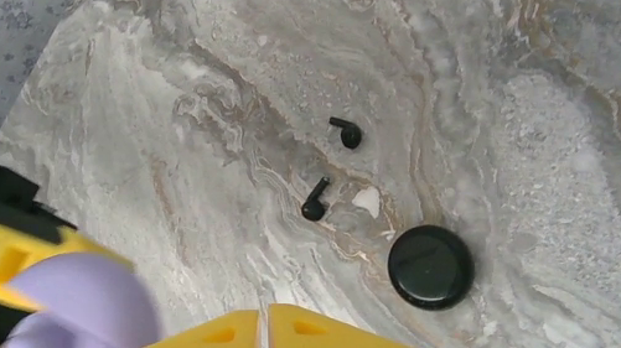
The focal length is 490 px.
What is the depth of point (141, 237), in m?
0.447
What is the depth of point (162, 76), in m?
0.497
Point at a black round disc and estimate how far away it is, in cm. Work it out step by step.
Pixel: (431, 263)
Endpoints: (388, 267), (472, 267)
Size in pixels = 472 - 388 = 84 px
Real size ≈ 4.7 cm
Depth = focal length * real size / size in pixels = 490 * 4.7 / 84 = 27.4 cm
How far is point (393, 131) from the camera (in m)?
0.335
